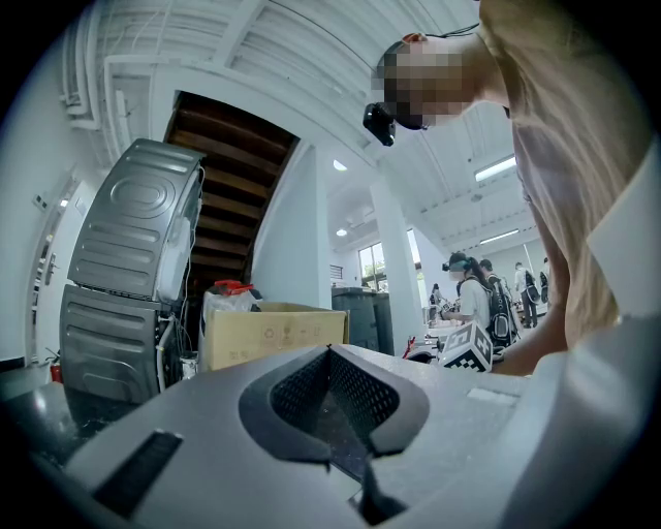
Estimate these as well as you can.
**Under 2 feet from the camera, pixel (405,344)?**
no

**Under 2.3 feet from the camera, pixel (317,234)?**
no

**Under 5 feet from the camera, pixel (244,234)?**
no

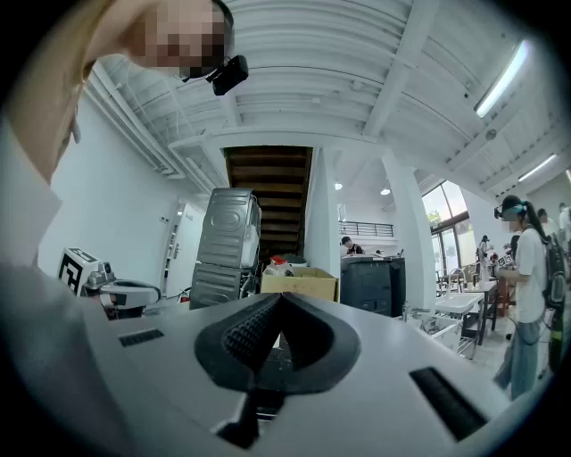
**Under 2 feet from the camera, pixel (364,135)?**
no

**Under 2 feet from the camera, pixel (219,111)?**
no

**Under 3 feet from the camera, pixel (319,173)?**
no

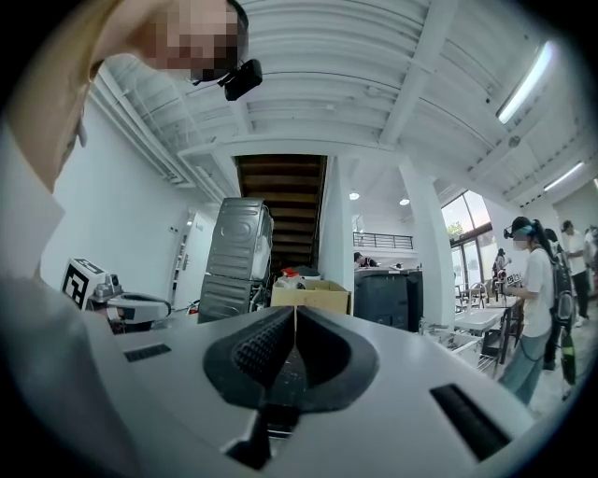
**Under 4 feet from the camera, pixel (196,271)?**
no

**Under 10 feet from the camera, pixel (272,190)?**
yes

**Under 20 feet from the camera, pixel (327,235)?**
yes

